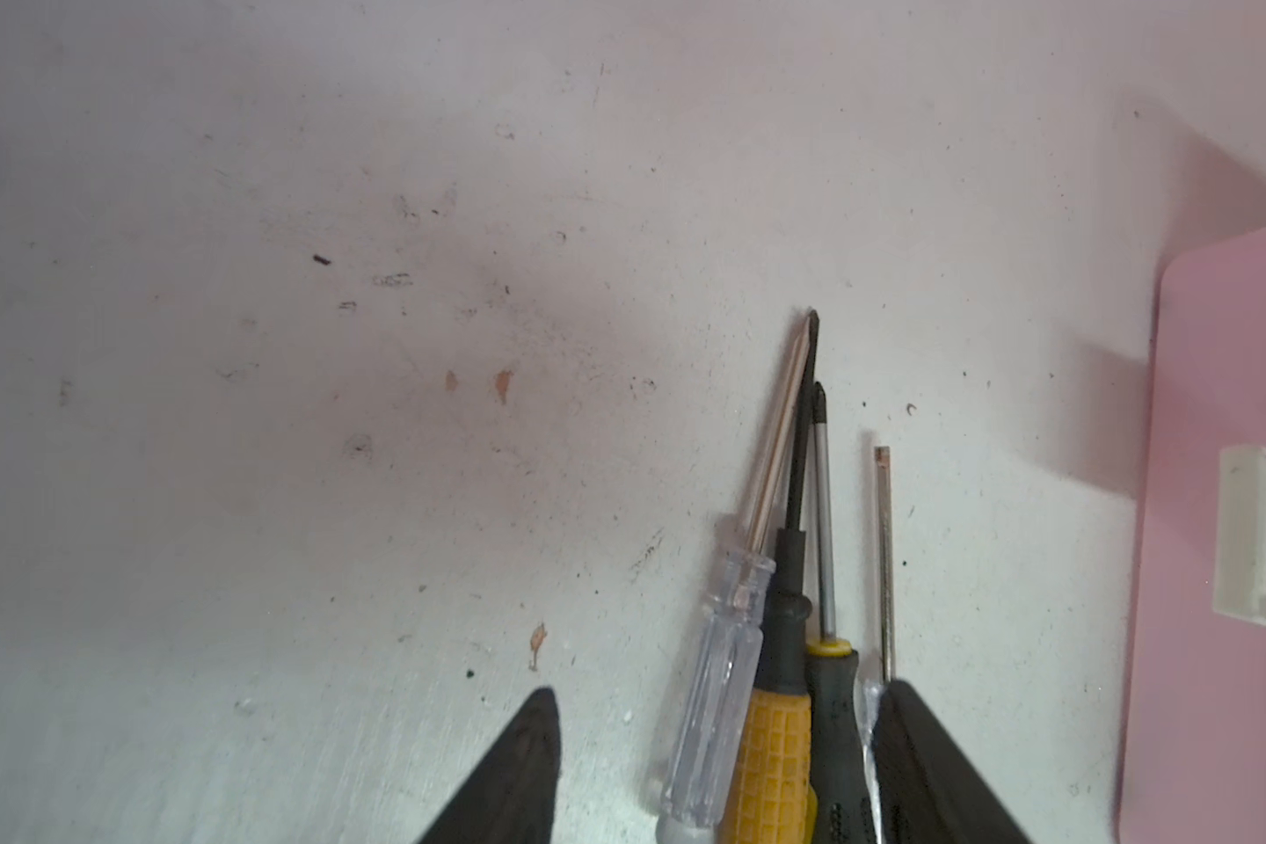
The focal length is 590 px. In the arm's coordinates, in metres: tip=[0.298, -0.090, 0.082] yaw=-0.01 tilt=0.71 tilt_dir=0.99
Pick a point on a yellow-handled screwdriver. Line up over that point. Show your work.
Yellow-handled screwdriver: at (771, 772)
Spot straight below the gripper: (595, 619)
Error right in the picture ≈ 0.043 m
Error up in the picture ≈ -0.038 m
Picture right, in the arm's axes = (cos(yaw), sin(yaw)) = (cos(-0.01), sin(-0.01)) = (1.000, -0.010)
Picture up, in the arm's axes = (-sin(yaw), cos(yaw)) = (0.010, 1.000)
Move = error right · picture right + error up · picture up = 0.043 · (1.000, -0.010) + (-0.038) · (0.010, 1.000) = (0.043, -0.038) m
New position = tip + move = (0.298, -0.090) + (0.043, -0.038) = (0.341, -0.128) m
Length of the move = √(0.043² + (-0.038)²) = 0.057 m
Lined up before moving (within 0.02 m)? 0.057 ≥ 0.02, so no
